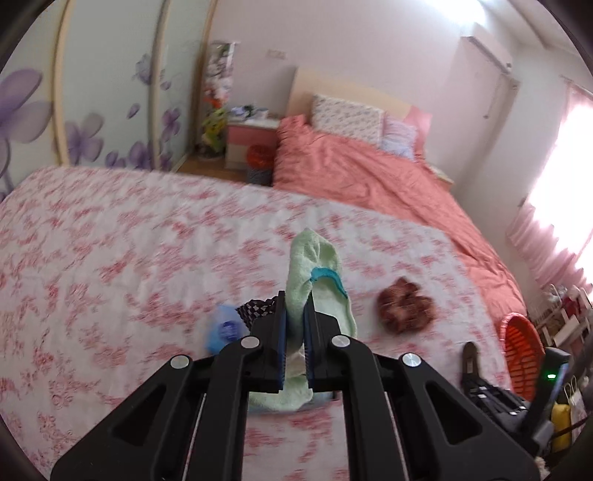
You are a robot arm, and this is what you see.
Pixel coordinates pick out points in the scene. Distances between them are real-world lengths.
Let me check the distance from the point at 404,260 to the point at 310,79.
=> 6.5 feet
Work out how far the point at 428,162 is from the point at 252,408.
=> 9.7 feet
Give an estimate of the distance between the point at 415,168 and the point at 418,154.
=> 1.4 feet
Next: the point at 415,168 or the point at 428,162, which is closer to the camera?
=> the point at 415,168
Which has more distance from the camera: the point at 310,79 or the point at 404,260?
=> the point at 310,79
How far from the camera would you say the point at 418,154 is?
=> 6.7 feet
